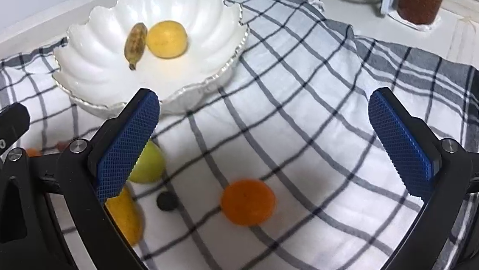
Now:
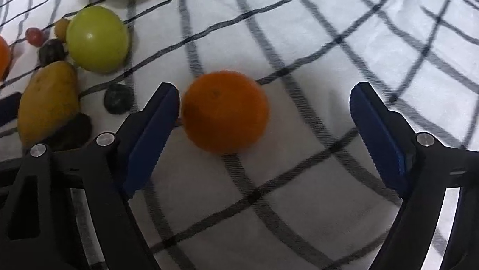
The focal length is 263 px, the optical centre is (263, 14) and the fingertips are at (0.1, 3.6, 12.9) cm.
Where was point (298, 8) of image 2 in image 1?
[280, 120]
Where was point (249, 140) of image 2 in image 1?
[265, 216]
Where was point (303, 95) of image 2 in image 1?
[292, 183]
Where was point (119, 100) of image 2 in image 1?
[170, 202]
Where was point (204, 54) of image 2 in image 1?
[219, 162]
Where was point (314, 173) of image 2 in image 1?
[306, 227]
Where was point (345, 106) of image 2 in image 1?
[320, 186]
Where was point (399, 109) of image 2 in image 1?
[355, 181]
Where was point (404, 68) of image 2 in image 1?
[357, 154]
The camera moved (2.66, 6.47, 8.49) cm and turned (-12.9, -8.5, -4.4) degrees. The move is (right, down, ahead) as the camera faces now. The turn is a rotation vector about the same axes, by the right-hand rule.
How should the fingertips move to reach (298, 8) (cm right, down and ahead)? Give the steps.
Same point in image 1: (280, 120)
Lens distortion: too large to triangulate
Depth: about 21.8 cm
Right of the camera = (x - centre x) * depth / focal length = (298 - 263) * 21.8 / 263 = 2.9 cm
Down from the camera = (y - centre y) * depth / focal length = (8 - 14) * 21.8 / 263 = -0.5 cm
From the fingertips = (right, down, depth) - fingertips = (2.9, -0.5, 21.8) - (0.1, 3.6, 12.9) = (2.8, -4.1, 8.9) cm
If I closed now, would that point be between the fingertips? no
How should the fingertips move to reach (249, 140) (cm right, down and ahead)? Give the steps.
Same point in image 1: (265, 216)
Lens distortion: too large to triangulate
Depth: about 11.6 cm
Right of the camera: about -0.7 cm
Down from the camera: about 6.1 cm
From the fingertips = (right, down, depth) - fingertips = (-0.7, 6.1, 11.6) - (0.1, 3.6, 12.9) = (-0.8, 2.5, -1.3) cm
If I closed now, would that point be between the fingertips? no
